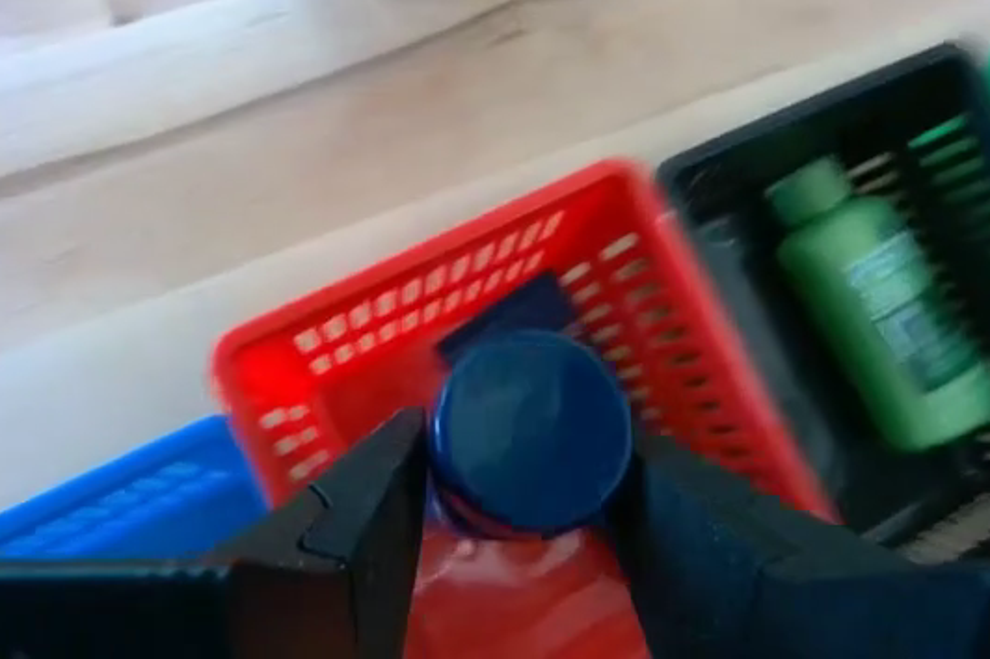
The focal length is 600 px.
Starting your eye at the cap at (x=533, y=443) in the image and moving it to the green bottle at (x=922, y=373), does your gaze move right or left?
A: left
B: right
B: right
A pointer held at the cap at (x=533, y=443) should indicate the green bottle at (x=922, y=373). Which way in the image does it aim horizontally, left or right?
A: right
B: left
A: right
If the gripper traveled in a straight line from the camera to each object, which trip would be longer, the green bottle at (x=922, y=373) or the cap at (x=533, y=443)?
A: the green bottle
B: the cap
A: the green bottle
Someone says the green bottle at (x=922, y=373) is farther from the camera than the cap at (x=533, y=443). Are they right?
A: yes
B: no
A: yes
